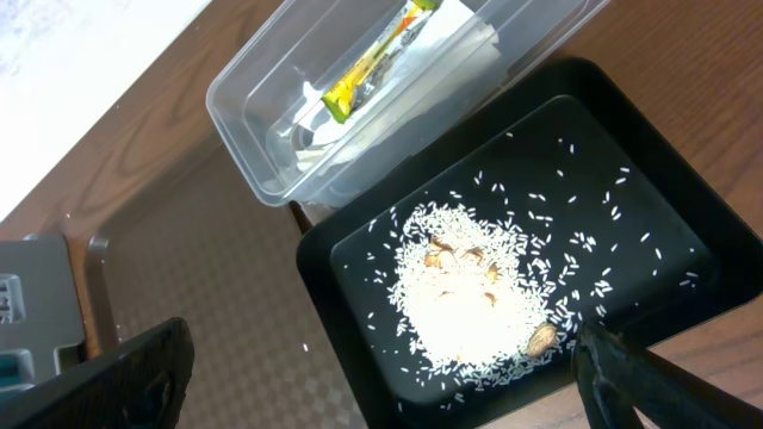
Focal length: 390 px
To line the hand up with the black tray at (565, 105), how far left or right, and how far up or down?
14.5cm to the right; 2.3cm up

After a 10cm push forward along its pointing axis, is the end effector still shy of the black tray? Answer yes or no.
yes

